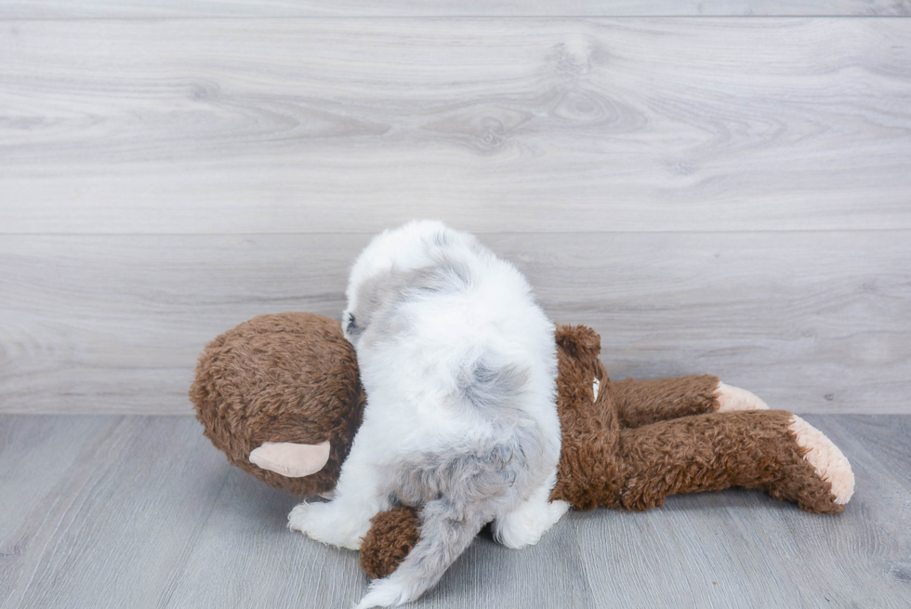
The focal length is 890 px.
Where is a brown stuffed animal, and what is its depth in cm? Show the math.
Pixel: (603, 430)
Endpoints: (190, 392), (850, 467)
Size in the image = √((850 - 190)² + (467 - 392)²) = 664 px
True size ≈ 60.0 cm
Depth = focal length · true size / size in the image = 890 · 60.0 / 664 = 80.4 cm
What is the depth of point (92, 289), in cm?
95.4
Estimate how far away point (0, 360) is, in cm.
98.3
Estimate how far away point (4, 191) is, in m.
0.925
